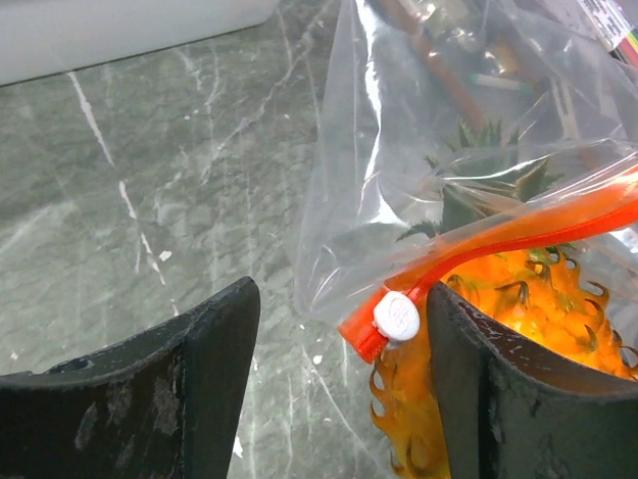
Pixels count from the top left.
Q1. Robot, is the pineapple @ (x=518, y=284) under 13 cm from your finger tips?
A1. Yes

